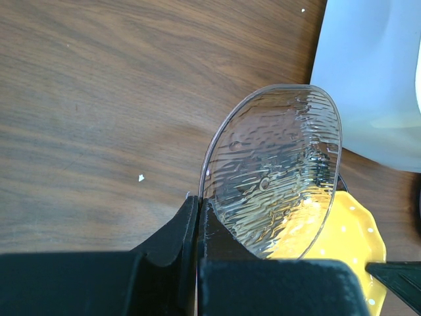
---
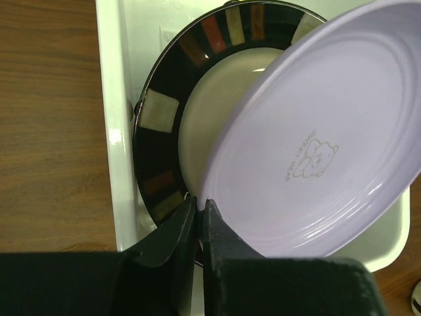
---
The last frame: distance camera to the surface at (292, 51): 9.9 cm
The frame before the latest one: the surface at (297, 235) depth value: 20.2 cm
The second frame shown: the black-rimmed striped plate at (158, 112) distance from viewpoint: 18.0 cm
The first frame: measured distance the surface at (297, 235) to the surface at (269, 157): 7.2 cm
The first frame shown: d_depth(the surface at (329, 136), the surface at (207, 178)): 5.9 cm
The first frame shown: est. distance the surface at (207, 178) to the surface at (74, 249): 18.3 cm
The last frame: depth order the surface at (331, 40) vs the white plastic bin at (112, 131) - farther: the white plastic bin at (112, 131)
